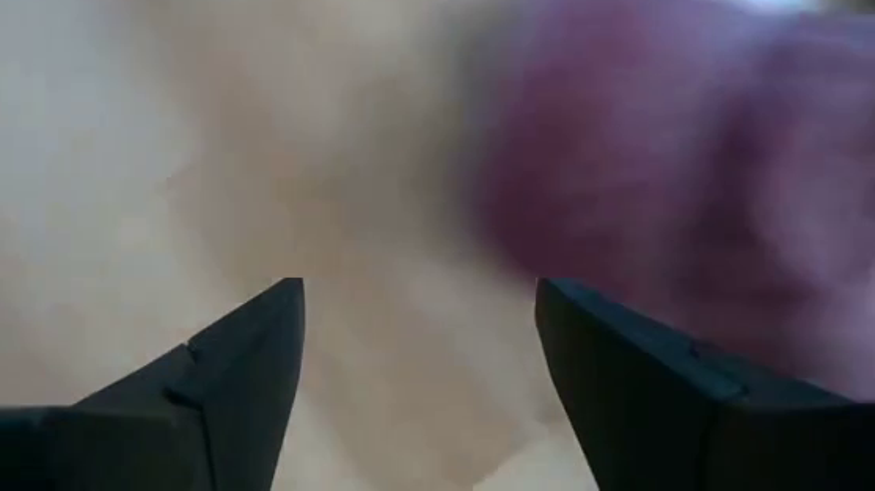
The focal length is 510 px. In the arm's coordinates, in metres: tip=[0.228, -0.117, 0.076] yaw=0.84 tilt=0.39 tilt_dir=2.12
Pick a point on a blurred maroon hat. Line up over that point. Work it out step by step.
Blurred maroon hat: at (655, 162)
Spot straight below the gripper: (380, 262)
Offset right in the picture ≈ 0.087 m
Offset up in the picture ≈ 0.035 m
Picture right, in the arm's axes = (cos(yaw), sin(yaw)) = (cos(0.84), sin(0.84)) = (0.667, 0.745)
Picture up, in the arm's axes = (-sin(yaw), cos(yaw)) = (-0.745, 0.667)
Move = offset right × picture right + offset up × picture up = 0.087 × (0.667, 0.745) + 0.035 × (-0.745, 0.667) = (0.032, 0.088) m
Target = tip + move = (0.228, -0.117) + (0.032, 0.088) = (0.260, -0.029) m
Distance to move = √(0.032² + 0.088²) = 0.094 m
Lined up to begin with (within 0.02 m)? 0.094 ≥ 0.02, so no
